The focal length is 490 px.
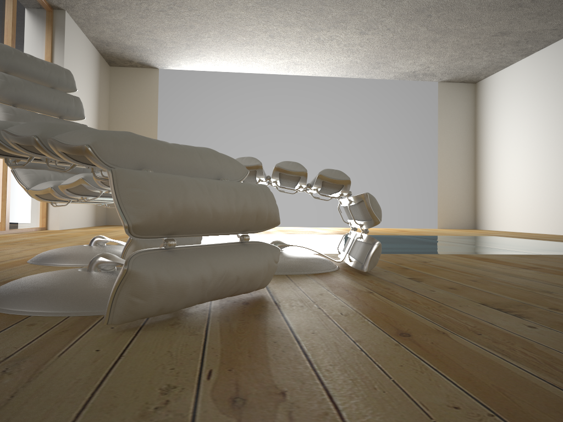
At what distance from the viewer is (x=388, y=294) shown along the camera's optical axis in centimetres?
136

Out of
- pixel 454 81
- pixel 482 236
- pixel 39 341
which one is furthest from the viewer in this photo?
pixel 454 81

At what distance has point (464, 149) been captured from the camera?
8.14m

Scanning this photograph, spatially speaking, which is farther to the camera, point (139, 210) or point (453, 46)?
point (453, 46)

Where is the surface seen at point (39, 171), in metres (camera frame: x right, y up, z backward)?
(-1.02, 0.10, -2.06)

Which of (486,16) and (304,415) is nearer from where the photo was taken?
(304,415)

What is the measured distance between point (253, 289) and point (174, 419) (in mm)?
707

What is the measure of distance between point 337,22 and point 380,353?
5.43m

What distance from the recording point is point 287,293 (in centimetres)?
135

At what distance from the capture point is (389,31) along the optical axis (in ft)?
19.4

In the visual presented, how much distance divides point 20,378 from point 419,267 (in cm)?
169

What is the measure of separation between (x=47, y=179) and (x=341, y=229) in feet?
16.7

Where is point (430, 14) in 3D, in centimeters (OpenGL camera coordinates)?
(165, 202, -539)

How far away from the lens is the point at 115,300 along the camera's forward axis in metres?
0.87

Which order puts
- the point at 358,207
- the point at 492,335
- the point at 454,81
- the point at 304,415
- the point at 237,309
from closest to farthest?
the point at 304,415 < the point at 492,335 < the point at 237,309 < the point at 358,207 < the point at 454,81

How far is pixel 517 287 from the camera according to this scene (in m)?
1.52

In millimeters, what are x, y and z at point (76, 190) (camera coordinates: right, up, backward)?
(-814, 24, -1931)

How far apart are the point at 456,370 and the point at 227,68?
7.30 metres

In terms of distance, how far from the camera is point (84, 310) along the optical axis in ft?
3.39

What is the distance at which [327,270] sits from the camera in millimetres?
1865

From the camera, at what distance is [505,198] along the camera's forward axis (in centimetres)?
726

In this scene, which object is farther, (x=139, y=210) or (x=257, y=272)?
(x=257, y=272)

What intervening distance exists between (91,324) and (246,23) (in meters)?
5.30
